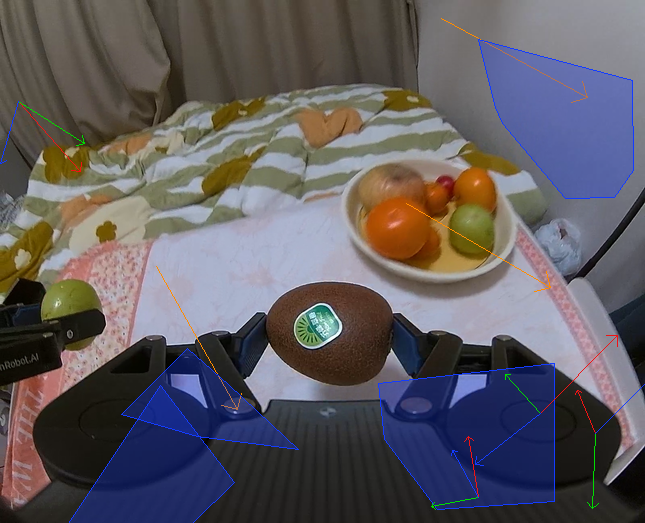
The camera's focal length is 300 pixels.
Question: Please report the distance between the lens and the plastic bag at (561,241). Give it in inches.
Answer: 24.2

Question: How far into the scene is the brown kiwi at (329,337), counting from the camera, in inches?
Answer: 4.5

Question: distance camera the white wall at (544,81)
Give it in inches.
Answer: 21.3

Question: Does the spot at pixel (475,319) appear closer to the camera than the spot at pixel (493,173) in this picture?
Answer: Yep

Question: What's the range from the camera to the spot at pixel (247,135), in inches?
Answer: 35.2

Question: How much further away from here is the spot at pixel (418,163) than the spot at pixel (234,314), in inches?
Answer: 3.6

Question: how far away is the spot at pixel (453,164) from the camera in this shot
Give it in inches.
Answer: 14.2

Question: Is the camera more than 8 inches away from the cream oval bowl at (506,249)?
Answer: Yep

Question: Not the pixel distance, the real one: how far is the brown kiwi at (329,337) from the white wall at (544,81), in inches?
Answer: 33.9

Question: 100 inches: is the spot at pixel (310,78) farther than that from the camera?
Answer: Nope

